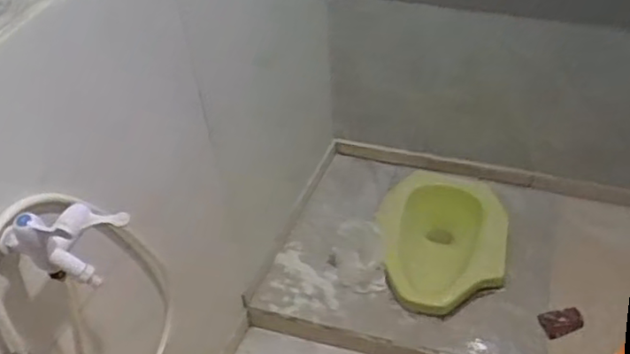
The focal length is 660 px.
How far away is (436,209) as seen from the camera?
6.499 ft

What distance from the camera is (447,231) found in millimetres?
2007

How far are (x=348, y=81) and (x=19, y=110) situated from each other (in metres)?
0.883

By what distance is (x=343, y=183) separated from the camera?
2.011 meters

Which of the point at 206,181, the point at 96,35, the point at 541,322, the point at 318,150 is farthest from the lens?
the point at 318,150

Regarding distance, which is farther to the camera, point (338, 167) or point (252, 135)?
point (338, 167)

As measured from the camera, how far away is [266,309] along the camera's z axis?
171.6 centimetres

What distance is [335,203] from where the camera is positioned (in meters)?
2.019

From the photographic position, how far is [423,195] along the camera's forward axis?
6.448 feet

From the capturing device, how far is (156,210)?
4.922 feet

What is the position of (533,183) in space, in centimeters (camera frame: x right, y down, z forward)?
(68.5, 2.1, 207.2)

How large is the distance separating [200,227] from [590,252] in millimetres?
1093

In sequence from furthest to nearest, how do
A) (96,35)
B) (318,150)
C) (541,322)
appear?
1. (318,150)
2. (541,322)
3. (96,35)

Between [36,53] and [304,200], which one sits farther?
[304,200]

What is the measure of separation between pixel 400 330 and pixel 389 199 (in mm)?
415

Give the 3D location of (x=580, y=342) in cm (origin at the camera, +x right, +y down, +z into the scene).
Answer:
(66.9, 41.9, 167.2)

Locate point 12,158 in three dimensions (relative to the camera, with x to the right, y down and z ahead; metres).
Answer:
(-0.577, -0.035, 1.264)

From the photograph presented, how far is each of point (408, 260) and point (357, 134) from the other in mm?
403

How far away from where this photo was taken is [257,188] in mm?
1686

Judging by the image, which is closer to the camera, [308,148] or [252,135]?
[252,135]

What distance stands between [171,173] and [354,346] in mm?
666

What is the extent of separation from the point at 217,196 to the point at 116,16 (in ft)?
1.970

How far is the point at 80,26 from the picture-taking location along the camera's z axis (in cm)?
106.9
